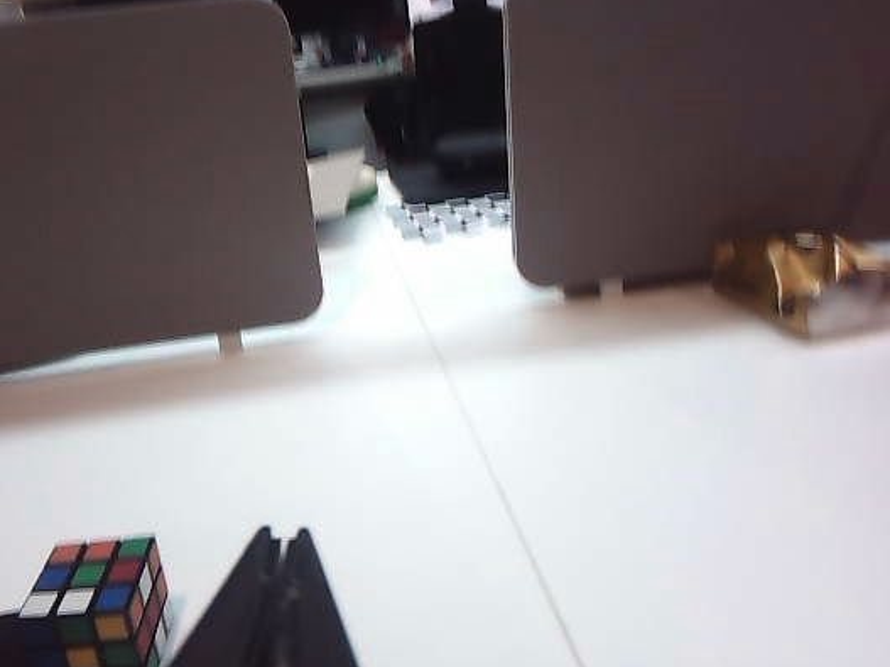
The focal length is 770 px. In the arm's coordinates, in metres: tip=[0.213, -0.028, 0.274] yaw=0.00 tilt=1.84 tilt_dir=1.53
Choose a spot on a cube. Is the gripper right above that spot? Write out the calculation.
Cube: pixel (98, 600)
Where the gripper would land: below the picture
Offset right in the picture ≈ -0.147 m
Offset up in the picture ≈ 0.242 m
Picture right, in the arm's axes = (cos(yaw), sin(yaw)) = (cos(0.00), sin(0.00)) = (1.000, 0.000)
Picture up, in the arm's axes = (-sin(yaw), cos(yaw)) = (0.000, 1.000)
Move = offset right × picture right + offset up × picture up = -0.147 × (1.000, 0.000) + 0.242 × (0.000, 1.000) = (-0.147, 0.242) m
New position = tip + move = (0.213, -0.028) + (-0.147, 0.242) = (0.066, 0.214) m
Distance to move = √((-0.147)² + 0.242²) = 0.283 m
Lined up (within 0.02 m)? 0.283 ≥ 0.02, so no
